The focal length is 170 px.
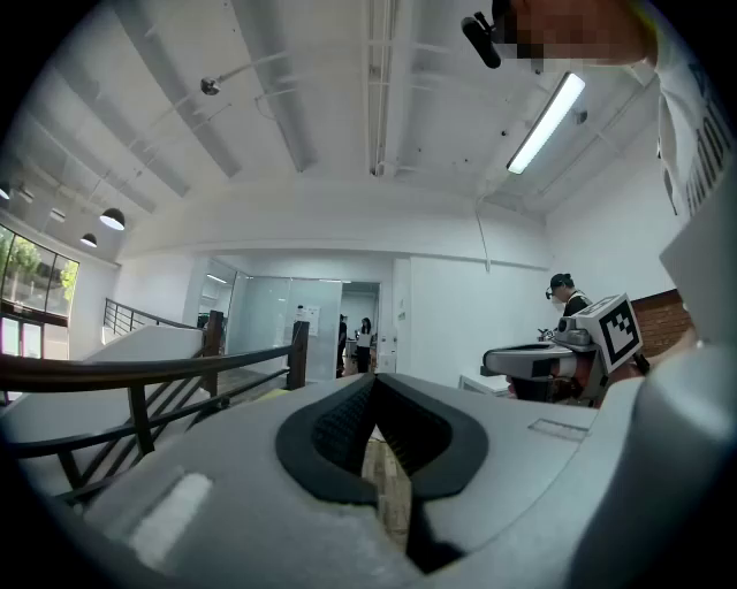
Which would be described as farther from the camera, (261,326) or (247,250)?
(261,326)

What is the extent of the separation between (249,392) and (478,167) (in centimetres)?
513.9

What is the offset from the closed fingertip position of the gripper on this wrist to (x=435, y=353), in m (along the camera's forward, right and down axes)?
(1.755, 0.736, 0.670)

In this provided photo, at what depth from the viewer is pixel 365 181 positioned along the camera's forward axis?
238.2 cm

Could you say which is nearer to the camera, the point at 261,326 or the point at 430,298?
the point at 430,298

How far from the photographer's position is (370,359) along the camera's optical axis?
4338 millimetres

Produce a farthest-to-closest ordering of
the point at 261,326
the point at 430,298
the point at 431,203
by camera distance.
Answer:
the point at 261,326, the point at 431,203, the point at 430,298

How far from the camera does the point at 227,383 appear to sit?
2598 millimetres

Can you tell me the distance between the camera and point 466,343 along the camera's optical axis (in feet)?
6.186

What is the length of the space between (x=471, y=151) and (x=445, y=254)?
60.84 inches

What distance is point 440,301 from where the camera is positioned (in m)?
2.001

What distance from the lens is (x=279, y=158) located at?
7.391 ft

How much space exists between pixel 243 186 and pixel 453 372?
4.358 m

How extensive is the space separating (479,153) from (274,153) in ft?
10.147

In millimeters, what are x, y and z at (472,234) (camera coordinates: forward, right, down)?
(2163, 1415, -794)

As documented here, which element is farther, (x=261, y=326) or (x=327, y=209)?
(x=261, y=326)

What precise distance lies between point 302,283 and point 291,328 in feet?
3.657

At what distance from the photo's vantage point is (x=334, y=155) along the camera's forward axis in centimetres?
228.3

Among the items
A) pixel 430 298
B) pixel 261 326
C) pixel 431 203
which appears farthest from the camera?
pixel 261 326

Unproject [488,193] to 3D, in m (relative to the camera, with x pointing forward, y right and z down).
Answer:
(2.099, 1.749, -1.447)

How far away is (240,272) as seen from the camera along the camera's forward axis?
3779 millimetres

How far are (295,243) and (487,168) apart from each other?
2924mm

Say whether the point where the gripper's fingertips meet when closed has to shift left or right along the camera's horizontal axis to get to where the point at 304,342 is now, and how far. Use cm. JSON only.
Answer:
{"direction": "left", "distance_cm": 80.2}

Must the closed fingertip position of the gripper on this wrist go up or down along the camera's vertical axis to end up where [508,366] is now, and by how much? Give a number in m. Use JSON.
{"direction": "down", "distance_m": 0.029}

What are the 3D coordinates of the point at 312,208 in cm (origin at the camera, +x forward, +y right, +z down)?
(226.8, -82.7, -116.9)

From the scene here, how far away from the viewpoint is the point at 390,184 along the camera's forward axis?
236.1 cm

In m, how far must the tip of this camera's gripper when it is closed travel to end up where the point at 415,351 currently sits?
1.941
